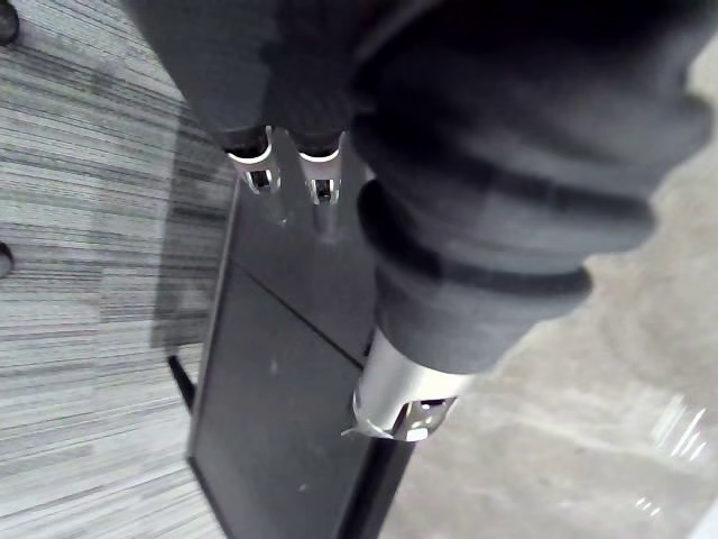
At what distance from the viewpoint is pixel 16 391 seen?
0.564 meters

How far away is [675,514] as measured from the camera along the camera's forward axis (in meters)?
0.172

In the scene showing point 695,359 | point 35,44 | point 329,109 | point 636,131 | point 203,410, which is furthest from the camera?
point 203,410

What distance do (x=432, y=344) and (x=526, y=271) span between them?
0.097 feet

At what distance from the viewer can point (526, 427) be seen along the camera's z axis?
0.727 ft

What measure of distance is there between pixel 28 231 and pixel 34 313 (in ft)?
0.446

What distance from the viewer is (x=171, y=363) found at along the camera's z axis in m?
0.715

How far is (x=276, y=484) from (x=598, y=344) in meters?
0.403

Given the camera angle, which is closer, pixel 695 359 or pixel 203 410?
pixel 695 359

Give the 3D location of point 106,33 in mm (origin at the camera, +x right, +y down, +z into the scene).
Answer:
(-364, -344, 464)

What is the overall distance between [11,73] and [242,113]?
59.9 cm

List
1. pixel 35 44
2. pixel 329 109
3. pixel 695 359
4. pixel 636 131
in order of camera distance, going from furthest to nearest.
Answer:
pixel 35 44, pixel 695 359, pixel 329 109, pixel 636 131

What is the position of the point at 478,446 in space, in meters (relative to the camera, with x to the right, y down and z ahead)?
(0.078, 0.117, 0.244)

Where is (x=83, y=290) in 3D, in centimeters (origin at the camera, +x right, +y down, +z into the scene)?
(-47.6, 1.3, 56.8)

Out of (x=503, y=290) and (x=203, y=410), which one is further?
(x=203, y=410)

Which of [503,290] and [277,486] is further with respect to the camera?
[277,486]

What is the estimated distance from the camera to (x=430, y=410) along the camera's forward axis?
0.119 meters

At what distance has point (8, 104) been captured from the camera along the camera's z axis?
43.1 centimetres

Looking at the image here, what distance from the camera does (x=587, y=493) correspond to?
0.200m

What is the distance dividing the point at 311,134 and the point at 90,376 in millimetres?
774

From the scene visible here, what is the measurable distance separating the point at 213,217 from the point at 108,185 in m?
0.168

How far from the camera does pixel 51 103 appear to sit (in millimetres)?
457

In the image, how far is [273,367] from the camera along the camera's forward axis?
42.8 cm
